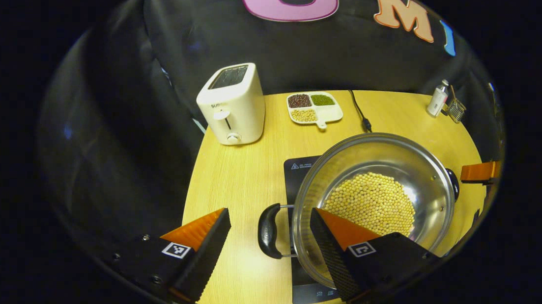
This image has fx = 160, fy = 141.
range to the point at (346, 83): 46.3cm
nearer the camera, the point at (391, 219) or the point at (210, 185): The point at (391, 219)
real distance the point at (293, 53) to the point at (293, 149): 33.1cm
